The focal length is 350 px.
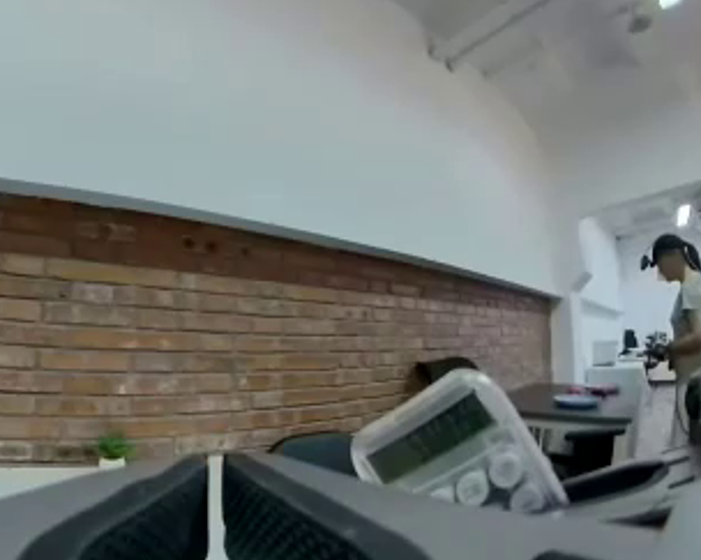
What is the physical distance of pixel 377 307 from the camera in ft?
4.68

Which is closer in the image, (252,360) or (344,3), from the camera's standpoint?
(252,360)

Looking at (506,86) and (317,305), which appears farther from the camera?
(506,86)

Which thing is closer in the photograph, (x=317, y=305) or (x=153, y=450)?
(x=153, y=450)

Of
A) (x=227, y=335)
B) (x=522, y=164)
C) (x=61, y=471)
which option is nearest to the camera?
(x=61, y=471)

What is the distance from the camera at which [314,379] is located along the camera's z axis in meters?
1.16

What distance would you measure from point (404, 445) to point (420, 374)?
1.44m

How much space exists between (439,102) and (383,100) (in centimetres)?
55.1

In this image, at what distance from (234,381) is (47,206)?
71.2 cm

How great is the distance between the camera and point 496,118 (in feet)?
8.36

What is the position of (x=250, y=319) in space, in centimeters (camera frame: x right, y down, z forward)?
(-29.2, 11.9, 101.0)

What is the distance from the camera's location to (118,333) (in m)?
0.72

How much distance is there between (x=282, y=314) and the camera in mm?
1097

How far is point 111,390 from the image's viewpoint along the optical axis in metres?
0.69

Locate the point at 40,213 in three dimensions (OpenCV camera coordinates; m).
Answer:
(-0.735, -0.179, 0.612)

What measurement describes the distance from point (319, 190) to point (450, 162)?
98.2cm

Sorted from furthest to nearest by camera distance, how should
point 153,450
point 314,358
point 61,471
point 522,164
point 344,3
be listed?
point 522,164 > point 344,3 > point 314,358 > point 153,450 > point 61,471

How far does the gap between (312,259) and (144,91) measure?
754 mm

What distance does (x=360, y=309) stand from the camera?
4.459ft

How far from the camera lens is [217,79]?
0.90 meters

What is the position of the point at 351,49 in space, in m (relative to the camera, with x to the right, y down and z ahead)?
(0.066, -1.000, 1.428)

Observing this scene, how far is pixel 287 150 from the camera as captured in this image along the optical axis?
3.420 ft

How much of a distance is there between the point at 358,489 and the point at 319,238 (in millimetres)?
1043
